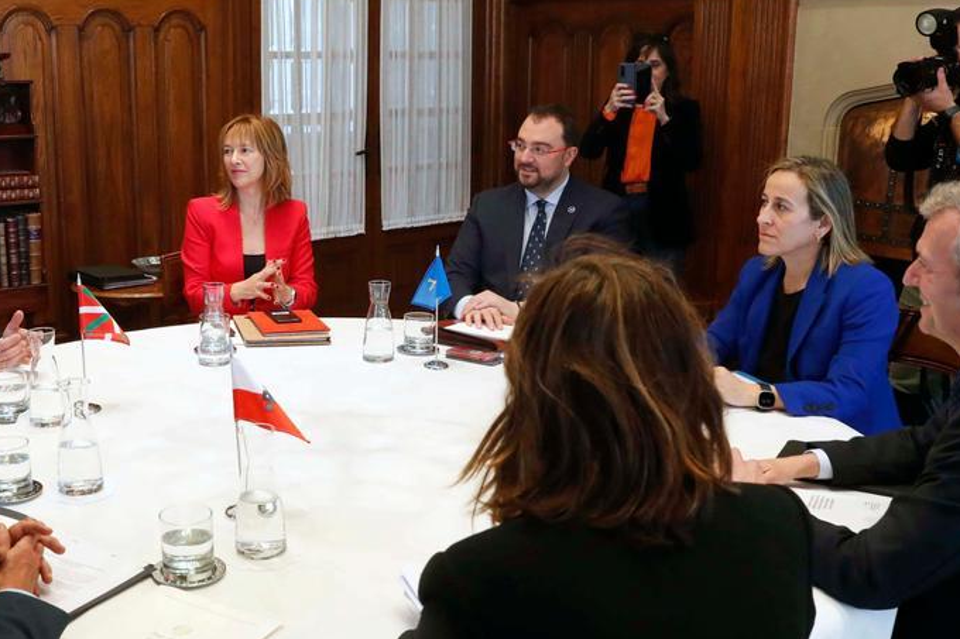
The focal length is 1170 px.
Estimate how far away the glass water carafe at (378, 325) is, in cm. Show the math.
Endpoints: (378, 279), (378, 362)
Real size ≈ 23.9 cm
Size in the image = 362 - 279 = 83 px
Distance from the camera = focal length × real size / size in the image = 1170 × 23.9 / 83 = 336.9 cm
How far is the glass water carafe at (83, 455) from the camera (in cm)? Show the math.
Endpoints: (80, 401), (80, 497)
Real size ≈ 18.8 cm
Size in the image = 497 - 401 = 96 px
Distance from the camera = focal length × real size / size in the image = 1170 × 18.8 / 96 = 229.1 cm
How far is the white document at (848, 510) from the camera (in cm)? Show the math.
Endpoints: (794, 492), (890, 501)
Real size ≈ 18.5 cm
Size in the image = √((890 - 794)² + (501 - 492)²) = 96 px
Distance from the camera = focal length × real size / size in the image = 1170 × 18.5 / 96 = 225.5 cm
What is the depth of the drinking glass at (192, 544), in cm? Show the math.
Endpoints: (189, 502), (189, 587)
Real size ≈ 14.1 cm
Size in the image = 587 - 502 = 85 px
Distance from the camera = focal length × real size / size in the image = 1170 × 14.1 / 85 = 194.1 cm
